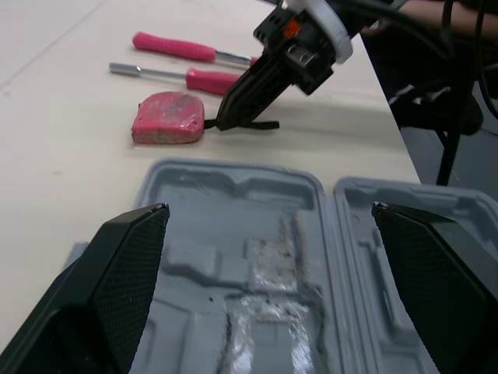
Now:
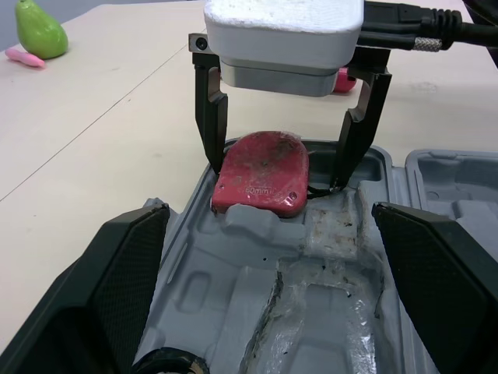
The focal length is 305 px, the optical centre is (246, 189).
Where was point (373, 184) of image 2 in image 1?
[308, 213]
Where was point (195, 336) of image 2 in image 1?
out of view
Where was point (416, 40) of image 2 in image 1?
moved
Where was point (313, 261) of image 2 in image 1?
[258, 296]
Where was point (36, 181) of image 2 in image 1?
out of view
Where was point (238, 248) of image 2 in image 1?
[182, 288]
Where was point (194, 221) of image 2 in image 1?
hidden
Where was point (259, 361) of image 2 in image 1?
out of view
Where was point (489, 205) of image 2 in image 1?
hidden
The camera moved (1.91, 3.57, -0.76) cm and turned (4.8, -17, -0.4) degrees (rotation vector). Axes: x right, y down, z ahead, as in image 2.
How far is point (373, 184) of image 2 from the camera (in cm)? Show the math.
In image 1: (308, 213)
Lens distortion: small
With the camera's turn undone = (308, 213) rotated by (-4.8, 17, 0.4) degrees = (413, 244)
Parallax in y = 244 − 184 = 60 px
Pixels from centre = 244 − 189 = 55 px
Depth = (focal length × move down − pixels from centre × move ahead) / parallax = (305 × 3.57 − 55 × (-0.76)) / 60 = (1088.85 − (-41.8)) / 60 = 1130.65 / 60 = 18.8 cm
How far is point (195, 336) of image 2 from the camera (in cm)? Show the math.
In image 1: out of view, so can't triangulate
Depth by eye ≈ 14.3 cm
